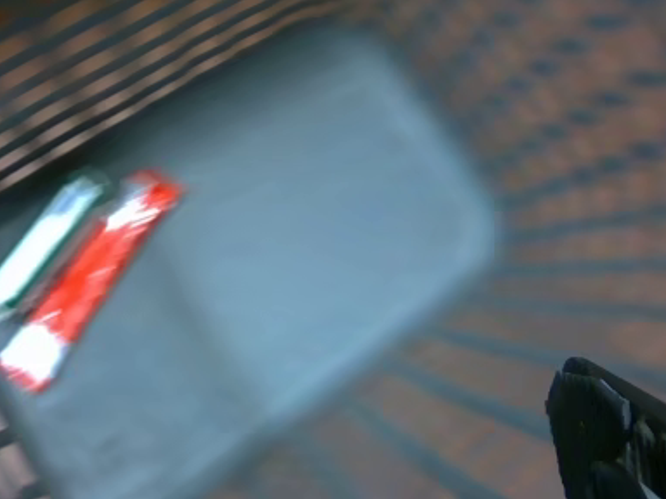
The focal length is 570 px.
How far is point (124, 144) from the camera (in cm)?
40.0
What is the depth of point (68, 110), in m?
0.330
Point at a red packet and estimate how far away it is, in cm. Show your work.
Location: (32, 357)
Edge pixels: (14, 382), (162, 179)
Apparent span = sqrt((162 - 14)^2 + (382 - 179)^2) = 251 px
Real span: about 16.0 cm
Distance from the camera = focal length * real span / apparent span = 570 * 16.0 / 251 = 36.3 cm
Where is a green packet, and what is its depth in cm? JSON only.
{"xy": [35, 257], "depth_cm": 34.8}
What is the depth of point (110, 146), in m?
0.396
